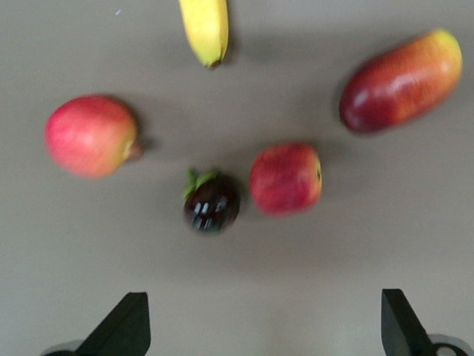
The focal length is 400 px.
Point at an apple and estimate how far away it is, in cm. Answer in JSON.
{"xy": [285, 171], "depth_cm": 37.1}
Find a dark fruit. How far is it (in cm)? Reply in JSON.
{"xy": [211, 194], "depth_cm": 40.1}
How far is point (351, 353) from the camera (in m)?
0.558
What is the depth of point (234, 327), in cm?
54.5
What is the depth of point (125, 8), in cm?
36.8
